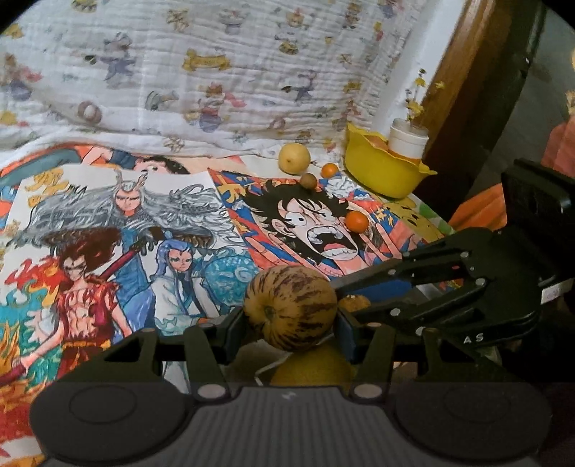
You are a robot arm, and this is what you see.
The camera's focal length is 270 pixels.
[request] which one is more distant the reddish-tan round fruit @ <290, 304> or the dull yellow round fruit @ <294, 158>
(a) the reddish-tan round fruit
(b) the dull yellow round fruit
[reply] (b) the dull yellow round fruit
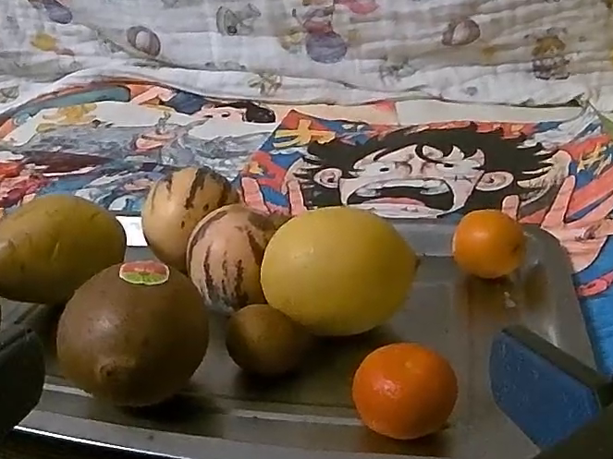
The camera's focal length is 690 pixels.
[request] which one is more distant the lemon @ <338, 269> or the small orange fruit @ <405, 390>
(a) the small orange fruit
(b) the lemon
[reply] (b) the lemon
